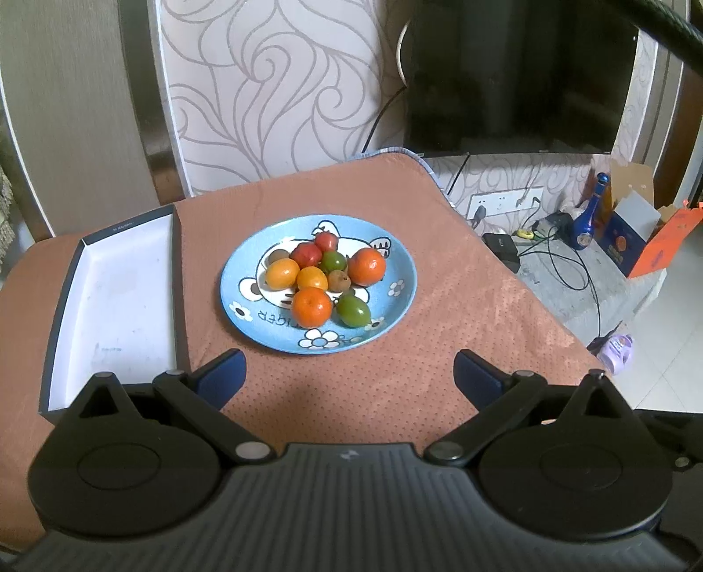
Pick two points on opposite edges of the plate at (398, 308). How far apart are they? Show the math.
True size ≈ 20.1 cm
Edges: (220, 301), (415, 268)
Size in pixels = √((415 − 220)² + (301 − 268)²) = 198 px
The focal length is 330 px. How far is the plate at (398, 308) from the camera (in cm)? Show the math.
Depth = focal length × true size / size in pixels = 330 × 20.1 / 198 = 33.5 cm
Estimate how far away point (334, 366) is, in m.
0.289
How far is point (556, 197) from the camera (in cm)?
105.7
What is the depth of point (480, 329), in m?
0.321
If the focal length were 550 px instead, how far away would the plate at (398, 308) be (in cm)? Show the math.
Depth = focal length × true size / size in pixels = 550 × 20.1 / 198 = 55.8 cm
